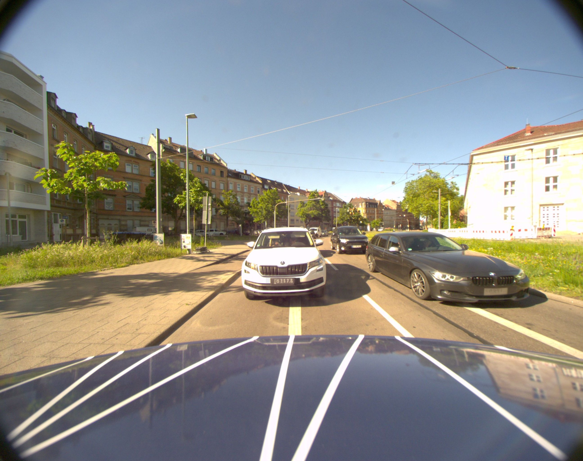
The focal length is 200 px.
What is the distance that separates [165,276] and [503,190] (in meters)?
41.0

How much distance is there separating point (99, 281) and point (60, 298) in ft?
5.50

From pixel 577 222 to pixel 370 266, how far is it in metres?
36.5

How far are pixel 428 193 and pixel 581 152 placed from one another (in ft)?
107

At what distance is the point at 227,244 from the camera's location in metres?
21.7

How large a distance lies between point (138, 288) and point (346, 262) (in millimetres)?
8164

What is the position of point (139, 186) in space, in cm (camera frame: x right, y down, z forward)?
(-3026, -913, 4042)

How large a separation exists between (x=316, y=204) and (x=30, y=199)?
50.3 m

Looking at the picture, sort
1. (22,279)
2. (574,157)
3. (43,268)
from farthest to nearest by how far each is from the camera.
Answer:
(574,157), (43,268), (22,279)

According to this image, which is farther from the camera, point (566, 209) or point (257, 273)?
point (566, 209)

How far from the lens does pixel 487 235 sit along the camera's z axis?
2054cm

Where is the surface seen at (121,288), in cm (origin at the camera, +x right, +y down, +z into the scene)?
(-474, 154, 569)

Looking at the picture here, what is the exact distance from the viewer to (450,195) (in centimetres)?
5372

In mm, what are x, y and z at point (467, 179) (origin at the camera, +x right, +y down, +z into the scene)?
(40701, -12375, 47782)

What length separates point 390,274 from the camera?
549 cm

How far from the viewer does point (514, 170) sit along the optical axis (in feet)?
91.8

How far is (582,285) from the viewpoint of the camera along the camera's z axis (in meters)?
4.78

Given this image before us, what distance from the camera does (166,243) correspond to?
1568cm

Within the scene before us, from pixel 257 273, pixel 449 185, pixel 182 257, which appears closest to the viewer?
pixel 257 273

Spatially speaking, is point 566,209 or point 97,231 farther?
point 97,231

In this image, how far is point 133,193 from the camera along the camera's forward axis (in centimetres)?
3946

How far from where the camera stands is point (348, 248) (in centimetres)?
1148

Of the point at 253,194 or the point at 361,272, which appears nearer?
the point at 361,272
